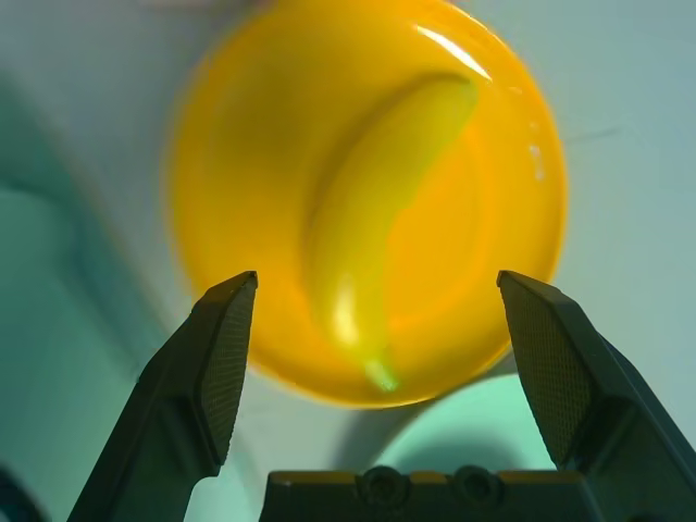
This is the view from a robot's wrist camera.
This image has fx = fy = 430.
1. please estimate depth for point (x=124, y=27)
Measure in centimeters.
18.7 centimeters.
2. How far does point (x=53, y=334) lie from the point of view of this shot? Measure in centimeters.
18.6 centimeters.
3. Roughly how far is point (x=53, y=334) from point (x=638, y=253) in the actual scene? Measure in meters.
0.307 meters.
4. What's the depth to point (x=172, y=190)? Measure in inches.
7.4 inches.
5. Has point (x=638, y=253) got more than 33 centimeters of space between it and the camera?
No.
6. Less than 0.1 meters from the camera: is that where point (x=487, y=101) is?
No.
